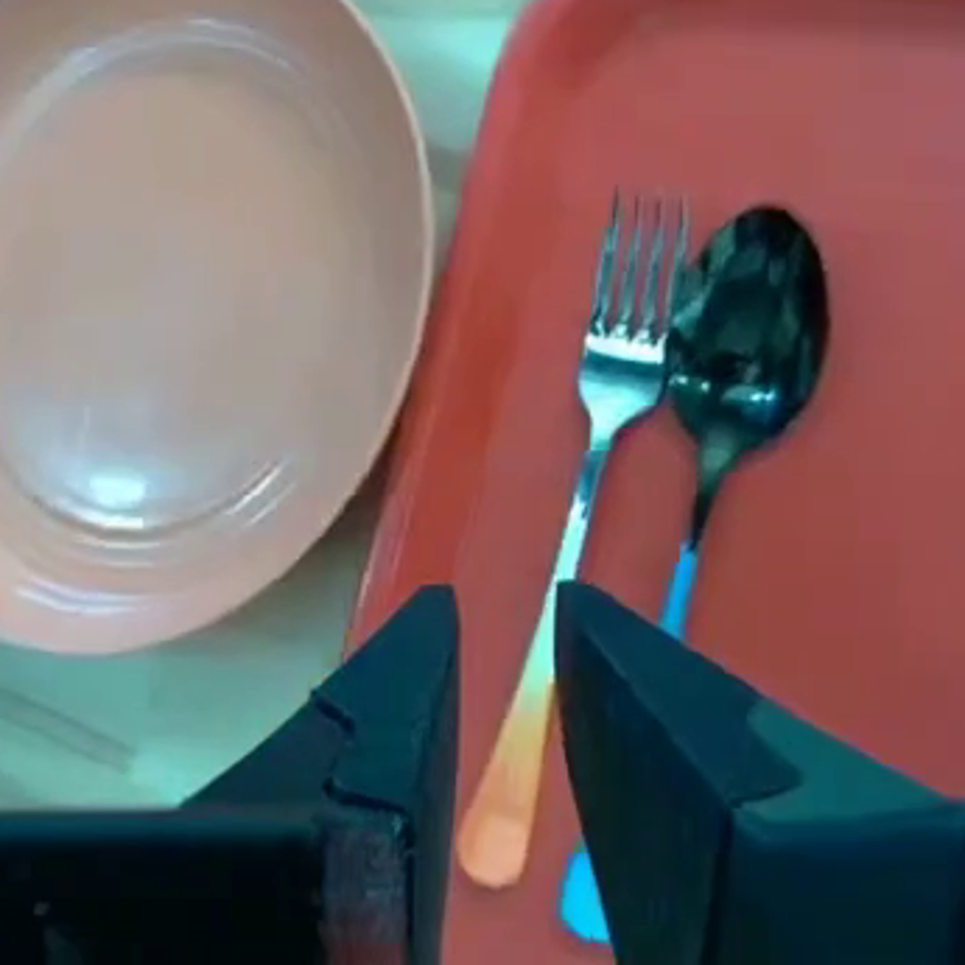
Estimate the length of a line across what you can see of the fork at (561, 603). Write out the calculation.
True size ≈ 20.8 cm
Edges: (494, 884), (660, 199)
Apparent size = √((660 − 494)² + (884 − 199)²) = 705 px
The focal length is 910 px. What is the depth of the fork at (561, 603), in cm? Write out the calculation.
Depth = focal length × true size ÷ apparent size = 910 × 20.8 ÷ 705 = 26.8 cm
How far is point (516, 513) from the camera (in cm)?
27.6
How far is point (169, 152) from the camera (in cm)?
33.6
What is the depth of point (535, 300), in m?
0.28
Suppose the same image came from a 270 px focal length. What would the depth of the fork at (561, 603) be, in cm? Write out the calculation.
Depth = focal length × true size ÷ apparent size = 270 × 20.8 ÷ 705 = 8.0 cm
